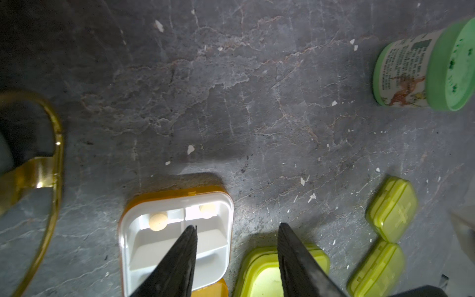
Would packing the green-lidded jar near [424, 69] away shrink the tally of items right of the gripper in the camera's view?
Answer:
yes
After exchanging the positions of the translucent yellow-green lid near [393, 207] and the green-lidded jar, would the camera see the green-lidded jar as the more distant of the two?
Answer:
yes
To get the green-lidded jar out of the picture by the longest sideways route, do I slide it left or right?
Answer:
left
